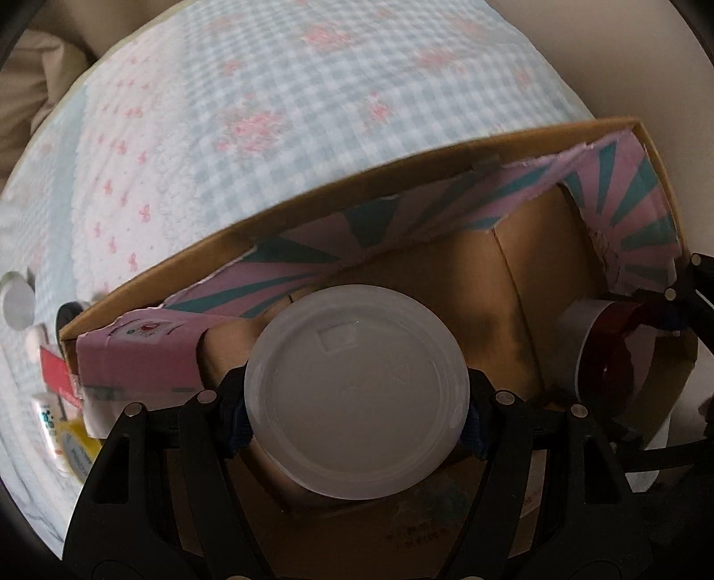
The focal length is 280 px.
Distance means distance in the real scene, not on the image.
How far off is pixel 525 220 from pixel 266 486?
0.837ft

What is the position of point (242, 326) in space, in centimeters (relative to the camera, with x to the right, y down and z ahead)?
(-6.9, 3.1, 15.4)

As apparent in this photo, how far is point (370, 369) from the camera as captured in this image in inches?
2.87

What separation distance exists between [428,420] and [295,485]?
0.139 meters

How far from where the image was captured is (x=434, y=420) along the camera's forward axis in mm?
68

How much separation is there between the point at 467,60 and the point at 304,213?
0.236m

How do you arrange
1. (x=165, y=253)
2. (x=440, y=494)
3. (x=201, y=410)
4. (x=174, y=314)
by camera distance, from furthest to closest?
(x=165, y=253) → (x=440, y=494) → (x=174, y=314) → (x=201, y=410)

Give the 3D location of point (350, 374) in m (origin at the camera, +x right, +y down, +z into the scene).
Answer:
(-0.002, 0.027, 0.072)

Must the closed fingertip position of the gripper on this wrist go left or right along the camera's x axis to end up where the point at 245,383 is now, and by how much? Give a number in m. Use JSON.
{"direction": "left", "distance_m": 0.032}

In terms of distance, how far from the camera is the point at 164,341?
117 millimetres

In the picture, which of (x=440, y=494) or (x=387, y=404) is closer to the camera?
(x=387, y=404)

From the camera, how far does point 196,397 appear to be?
7.1cm

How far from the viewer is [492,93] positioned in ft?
0.570

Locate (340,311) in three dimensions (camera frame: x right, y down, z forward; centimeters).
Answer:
(-0.4, 1.0, 7.5)

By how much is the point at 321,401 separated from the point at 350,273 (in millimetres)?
94

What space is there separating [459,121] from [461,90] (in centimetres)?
3.5

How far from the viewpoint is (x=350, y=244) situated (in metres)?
0.109

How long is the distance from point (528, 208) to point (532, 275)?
4.8 cm

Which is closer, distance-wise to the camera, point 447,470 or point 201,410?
point 201,410

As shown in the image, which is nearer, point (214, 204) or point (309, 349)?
point (309, 349)

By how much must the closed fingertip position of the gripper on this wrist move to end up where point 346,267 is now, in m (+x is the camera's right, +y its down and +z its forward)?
(-0.005, -0.039, 0.016)

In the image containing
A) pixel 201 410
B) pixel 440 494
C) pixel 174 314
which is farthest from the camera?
pixel 440 494

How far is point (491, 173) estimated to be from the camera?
0.081 metres

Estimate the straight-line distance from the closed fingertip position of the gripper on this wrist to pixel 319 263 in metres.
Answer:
0.045

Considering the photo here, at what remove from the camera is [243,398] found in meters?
0.071

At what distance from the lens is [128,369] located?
0.089 m

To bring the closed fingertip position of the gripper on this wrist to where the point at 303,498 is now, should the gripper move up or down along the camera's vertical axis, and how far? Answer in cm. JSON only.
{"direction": "down", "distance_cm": 11.9}
